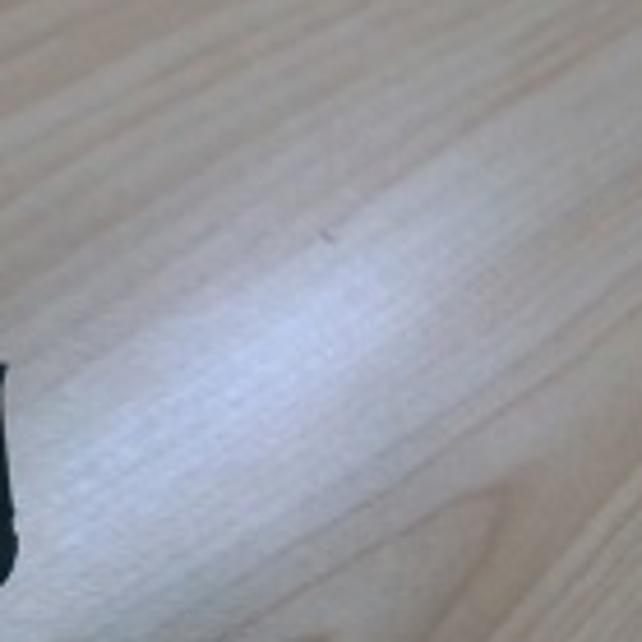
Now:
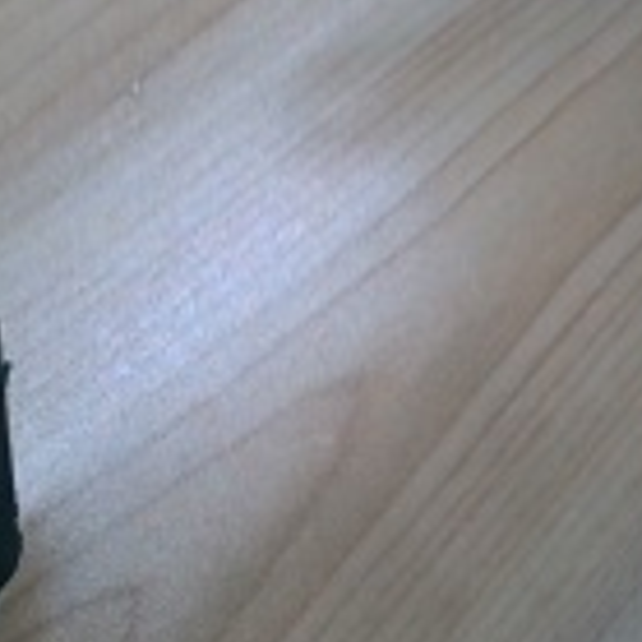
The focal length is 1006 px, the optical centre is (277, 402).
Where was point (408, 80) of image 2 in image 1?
[549, 245]
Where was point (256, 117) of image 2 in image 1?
[425, 265]
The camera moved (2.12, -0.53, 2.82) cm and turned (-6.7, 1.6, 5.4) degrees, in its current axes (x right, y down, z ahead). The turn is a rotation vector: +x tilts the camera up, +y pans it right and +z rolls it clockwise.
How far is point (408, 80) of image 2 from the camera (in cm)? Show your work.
Same point in image 1: (549, 245)
Lens distortion: small
Without the rotation = (549, 245) rotated by (6.7, -1.6, -5.4) degrees = (504, 99)
Parallax in x = 504 - 408 = 96 px
Pixels from centre = 504 - 277 = 227 px
Depth = (focal length · move right - pixels from centre · move ahead) / parallax = (1006 · 2.12 - 227 · 2.82) / 96 = (2132.72 - 640.14) / 96 = 1492.58 / 96 = 15.5 cm
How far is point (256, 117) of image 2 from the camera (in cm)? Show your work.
Same point in image 1: (425, 265)
Lens distortion: small
Without the rotation = (425, 265) rotated by (6.7, -1.6, -5.4) degrees = (380, 131)
Parallax in x = 380 - 256 = 124 px
Pixels from centre = 380 - 277 = 103 px
Depth = (focal length · move right - pixels from centre · move ahead) / parallax = (1006 · 2.12 - 103 · 2.82) / 124 = (2132.72 - 290.46) / 124 = 1842.26 / 124 = 14.9 cm
